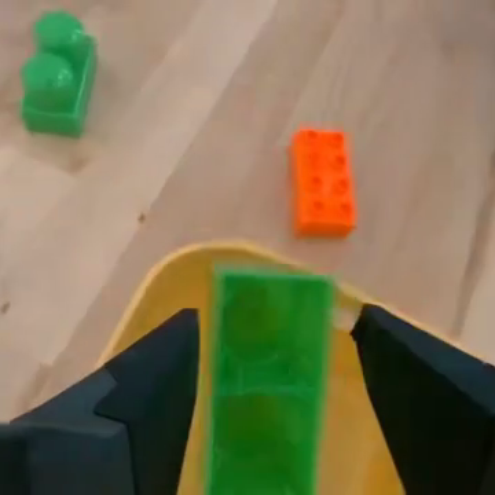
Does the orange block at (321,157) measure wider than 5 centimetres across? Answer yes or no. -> No.
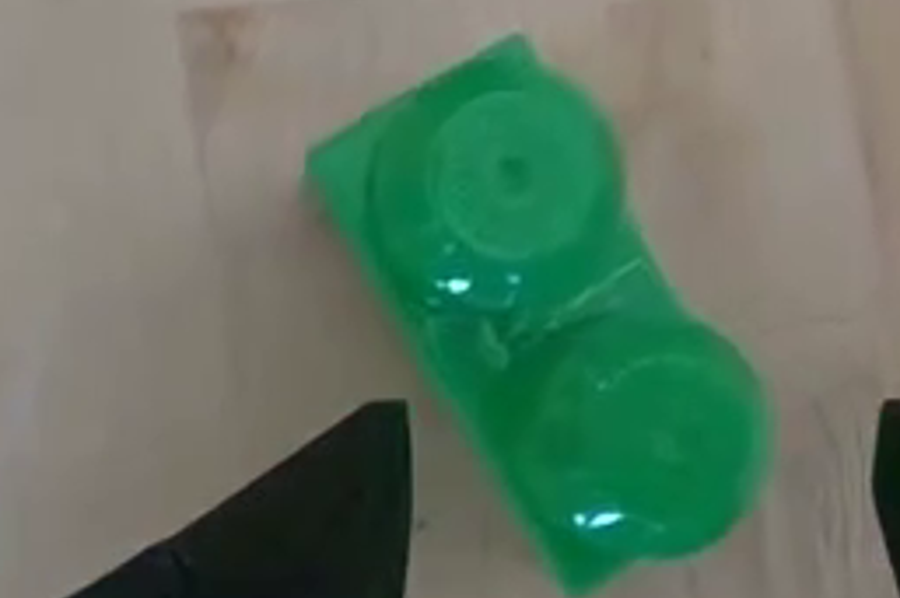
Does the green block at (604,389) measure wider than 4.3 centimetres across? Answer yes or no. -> No.
